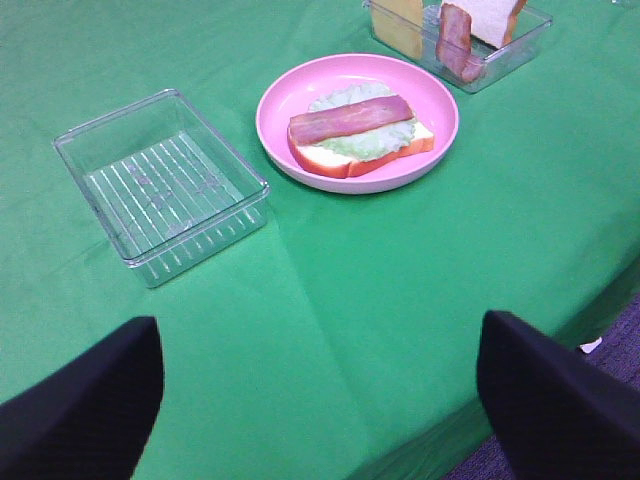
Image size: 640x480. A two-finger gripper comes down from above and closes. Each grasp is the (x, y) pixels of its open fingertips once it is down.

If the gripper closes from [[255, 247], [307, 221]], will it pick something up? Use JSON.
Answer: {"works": false, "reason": "misses"}

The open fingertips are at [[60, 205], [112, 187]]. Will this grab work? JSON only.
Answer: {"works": true}

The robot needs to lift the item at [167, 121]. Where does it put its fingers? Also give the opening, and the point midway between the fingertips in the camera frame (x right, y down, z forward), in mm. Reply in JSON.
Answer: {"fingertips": [[198, 168], [245, 148]], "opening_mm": 52, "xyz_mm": [-97, -61, 501]}

